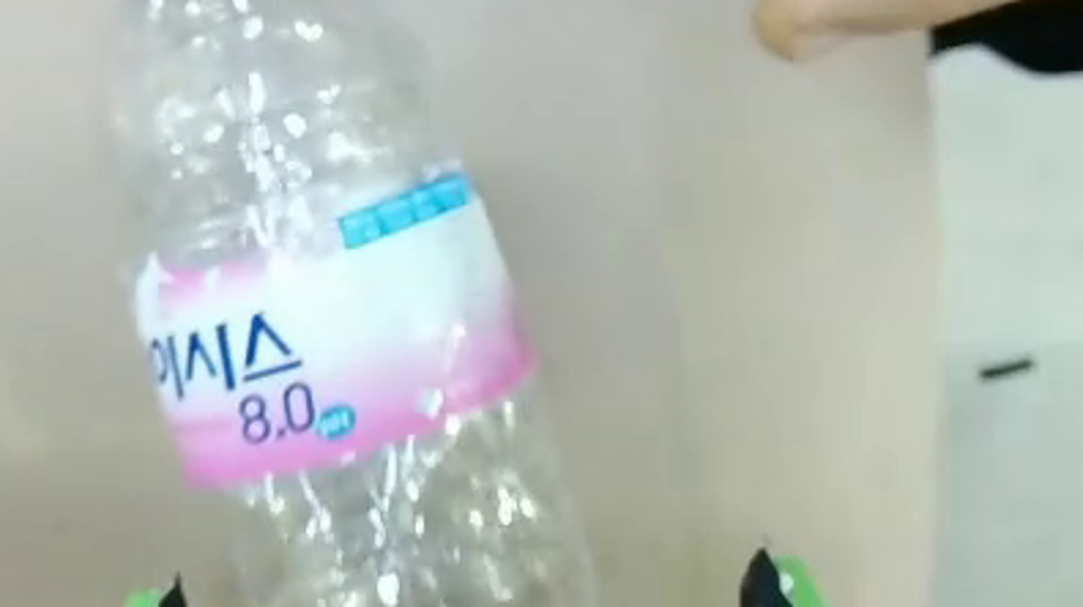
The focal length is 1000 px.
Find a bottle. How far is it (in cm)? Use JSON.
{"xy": [337, 348], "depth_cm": 13.0}
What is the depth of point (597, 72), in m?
0.182
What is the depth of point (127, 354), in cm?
18.1
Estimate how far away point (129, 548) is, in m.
0.186
